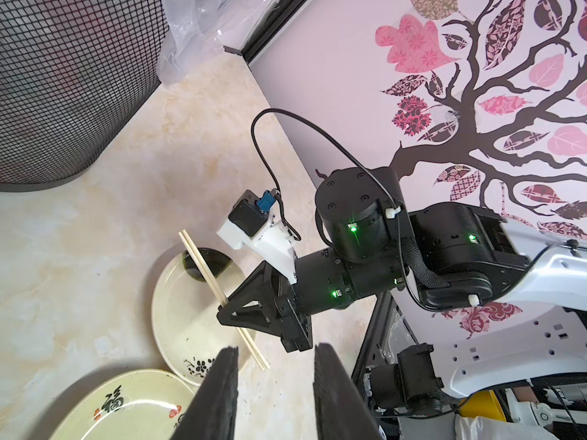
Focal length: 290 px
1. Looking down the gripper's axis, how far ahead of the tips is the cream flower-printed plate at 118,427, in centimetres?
7.7 cm along the approach axis.
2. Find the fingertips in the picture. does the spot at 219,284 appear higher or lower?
The spot at 219,284 is higher in the picture.
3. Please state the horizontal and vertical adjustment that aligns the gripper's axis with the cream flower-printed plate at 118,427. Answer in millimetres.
Go 135 mm to the left and 190 mm down.
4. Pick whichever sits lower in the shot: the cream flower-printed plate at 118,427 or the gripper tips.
In the shot, the cream flower-printed plate at 118,427 appears lower than the gripper tips.
